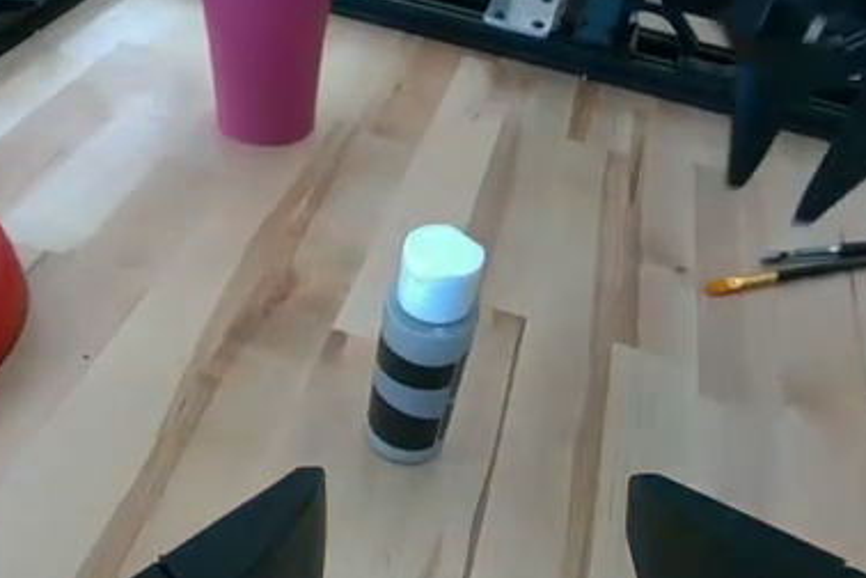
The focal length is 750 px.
- tool-frame planar gripper move to the white cap at [441, 274]: left: 0.2 cm; up: 0.4 cm
- the white cap at [441, 274] forward distance from tips along the gripper's axis: 13.5 cm
